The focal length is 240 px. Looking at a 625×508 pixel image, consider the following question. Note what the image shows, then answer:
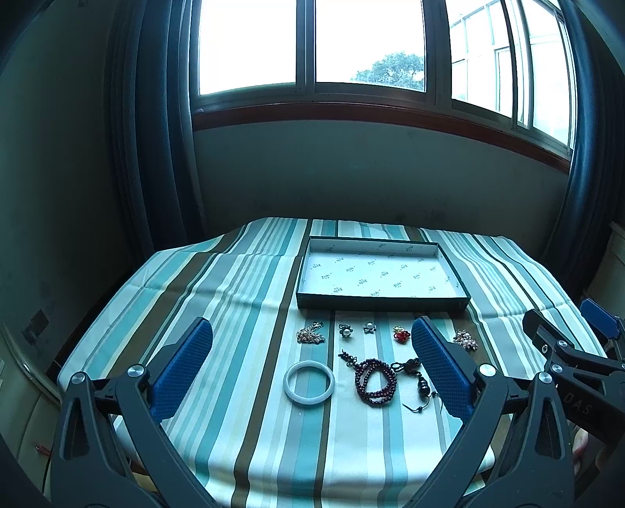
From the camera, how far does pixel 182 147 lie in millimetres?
789

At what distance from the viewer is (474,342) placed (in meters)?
0.32

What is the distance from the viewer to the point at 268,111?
79.6cm

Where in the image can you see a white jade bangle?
[309,382]

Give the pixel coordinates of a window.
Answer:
(312, 51)

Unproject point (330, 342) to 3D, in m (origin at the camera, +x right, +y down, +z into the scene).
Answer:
(0.028, 0.139, 0.355)

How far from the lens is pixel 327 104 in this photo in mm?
767

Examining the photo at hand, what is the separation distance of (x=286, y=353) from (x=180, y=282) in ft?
0.96

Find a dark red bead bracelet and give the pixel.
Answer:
(374, 381)

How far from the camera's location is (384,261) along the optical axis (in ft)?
1.78

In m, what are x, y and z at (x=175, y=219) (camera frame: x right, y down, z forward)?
(-0.535, -0.134, 0.824)

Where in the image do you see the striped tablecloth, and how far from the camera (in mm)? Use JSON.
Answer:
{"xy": [234, 296], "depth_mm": 436}

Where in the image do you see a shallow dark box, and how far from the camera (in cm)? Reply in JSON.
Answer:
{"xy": [381, 302], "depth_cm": 39.4}

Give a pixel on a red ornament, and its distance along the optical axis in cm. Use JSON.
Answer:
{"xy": [401, 335], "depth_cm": 35.1}

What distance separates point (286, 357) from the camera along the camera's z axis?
33.0 cm

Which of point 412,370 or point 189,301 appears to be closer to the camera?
point 412,370

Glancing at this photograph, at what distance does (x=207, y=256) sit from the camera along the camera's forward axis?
56.0cm

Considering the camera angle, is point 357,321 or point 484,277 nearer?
point 357,321

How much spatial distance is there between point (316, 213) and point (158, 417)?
0.98 meters

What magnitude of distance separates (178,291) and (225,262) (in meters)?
0.14

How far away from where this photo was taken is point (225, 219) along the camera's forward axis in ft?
3.48

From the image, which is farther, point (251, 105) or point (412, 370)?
point (251, 105)

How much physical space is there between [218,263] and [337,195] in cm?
59.3
